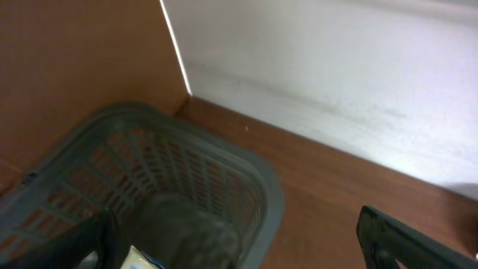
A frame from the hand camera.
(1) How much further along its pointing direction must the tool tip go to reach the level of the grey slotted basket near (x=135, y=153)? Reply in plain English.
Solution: The axial distance from the jaws to the grey slotted basket is 29.1 cm.
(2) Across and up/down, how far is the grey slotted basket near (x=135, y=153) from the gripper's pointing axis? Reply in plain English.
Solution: The in-plane displacement from the gripper axis to the grey slotted basket near (x=135, y=153) amounts to 18.1 cm left and 14.2 cm down.
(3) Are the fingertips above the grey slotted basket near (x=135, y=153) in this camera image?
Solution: No.
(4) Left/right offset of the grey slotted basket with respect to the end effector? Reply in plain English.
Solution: To be in line with the grey slotted basket, the fingertips should slide 18.1 cm left.
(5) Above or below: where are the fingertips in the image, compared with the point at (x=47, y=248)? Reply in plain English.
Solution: The fingertips appear above the point at (x=47, y=248) in the image.
